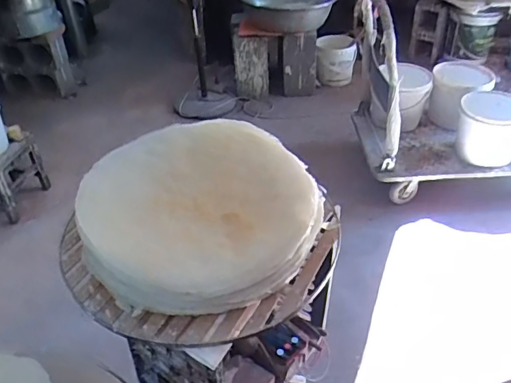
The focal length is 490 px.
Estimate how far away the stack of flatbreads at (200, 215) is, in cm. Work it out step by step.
Opposite edges: (74, 215), (324, 215)
Physical size ≈ 41.6 cm
Size in pixels = 324 − 74 = 250 px
Depth = focal length × physical size / size in pixels = 490 × 41.6 / 250 = 81.5 cm
